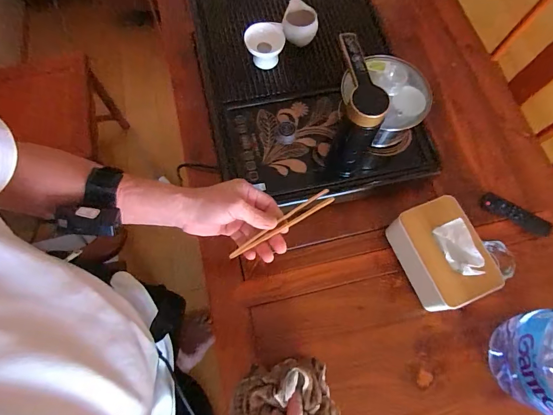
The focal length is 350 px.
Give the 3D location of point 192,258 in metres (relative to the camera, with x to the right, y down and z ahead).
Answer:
(-0.320, 0.193, 1.327)

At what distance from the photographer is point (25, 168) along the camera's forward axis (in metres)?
0.410

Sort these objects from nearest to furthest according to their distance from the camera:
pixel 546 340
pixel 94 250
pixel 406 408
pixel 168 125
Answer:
pixel 546 340, pixel 406 408, pixel 94 250, pixel 168 125

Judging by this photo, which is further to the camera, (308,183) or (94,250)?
(94,250)

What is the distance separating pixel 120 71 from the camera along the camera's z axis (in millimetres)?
1600

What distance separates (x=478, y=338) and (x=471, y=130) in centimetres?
47.1

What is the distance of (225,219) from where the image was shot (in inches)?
17.69

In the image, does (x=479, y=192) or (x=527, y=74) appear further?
(x=527, y=74)

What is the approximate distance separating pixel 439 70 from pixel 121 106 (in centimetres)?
135.6

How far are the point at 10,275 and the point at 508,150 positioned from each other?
93.0 cm

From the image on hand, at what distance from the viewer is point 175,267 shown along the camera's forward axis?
1.320 m

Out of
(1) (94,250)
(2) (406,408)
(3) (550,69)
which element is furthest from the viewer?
(3) (550,69)

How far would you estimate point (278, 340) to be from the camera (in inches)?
24.72

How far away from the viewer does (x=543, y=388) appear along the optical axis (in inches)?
19.64

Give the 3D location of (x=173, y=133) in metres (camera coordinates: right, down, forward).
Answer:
(-0.492, -0.350, 1.653)

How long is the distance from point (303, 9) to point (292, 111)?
242 millimetres

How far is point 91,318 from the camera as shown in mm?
366

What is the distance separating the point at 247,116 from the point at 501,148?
587 mm

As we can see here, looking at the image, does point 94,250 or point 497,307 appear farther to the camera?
point 94,250

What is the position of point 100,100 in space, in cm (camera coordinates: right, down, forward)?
(-80.2, -48.9, 158.5)

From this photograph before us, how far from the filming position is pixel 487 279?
583 millimetres

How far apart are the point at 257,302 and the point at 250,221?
0.816ft

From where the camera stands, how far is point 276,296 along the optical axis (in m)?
0.662
